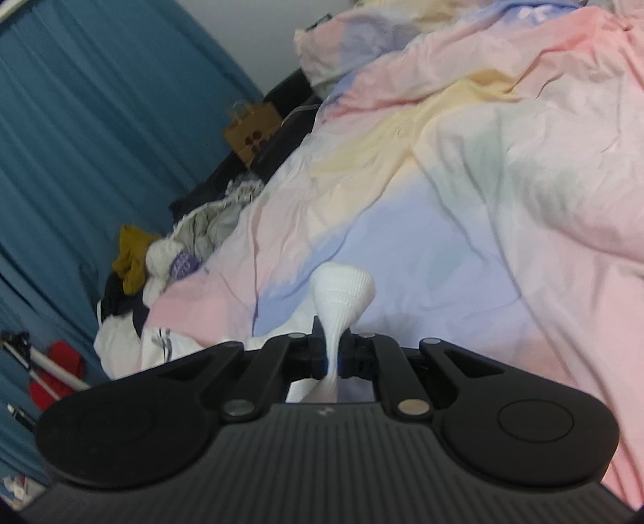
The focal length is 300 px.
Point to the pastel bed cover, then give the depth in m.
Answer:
[462, 210], 0.293 m

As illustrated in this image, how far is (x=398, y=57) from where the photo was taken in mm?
519

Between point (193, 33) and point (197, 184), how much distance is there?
90.3 cm

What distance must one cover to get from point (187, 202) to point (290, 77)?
0.812 m

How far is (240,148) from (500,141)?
1248mm

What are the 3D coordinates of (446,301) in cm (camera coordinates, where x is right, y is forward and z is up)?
(10.5, 25.0, -4.2)

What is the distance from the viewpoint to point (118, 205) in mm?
1181

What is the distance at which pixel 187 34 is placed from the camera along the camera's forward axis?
120.8 cm

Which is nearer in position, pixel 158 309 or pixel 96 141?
pixel 158 309

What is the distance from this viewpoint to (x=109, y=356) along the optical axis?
2.843 feet

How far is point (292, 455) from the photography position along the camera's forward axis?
0.045 m

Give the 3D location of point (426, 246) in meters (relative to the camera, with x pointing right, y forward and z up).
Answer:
(0.101, 0.298, 0.008)

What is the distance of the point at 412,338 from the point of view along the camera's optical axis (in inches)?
9.70

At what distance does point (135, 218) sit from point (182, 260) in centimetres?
62.5

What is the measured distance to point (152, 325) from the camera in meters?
0.440

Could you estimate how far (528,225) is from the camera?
0.767 feet

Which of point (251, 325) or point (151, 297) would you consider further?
point (151, 297)

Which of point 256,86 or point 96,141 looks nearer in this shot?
point 96,141
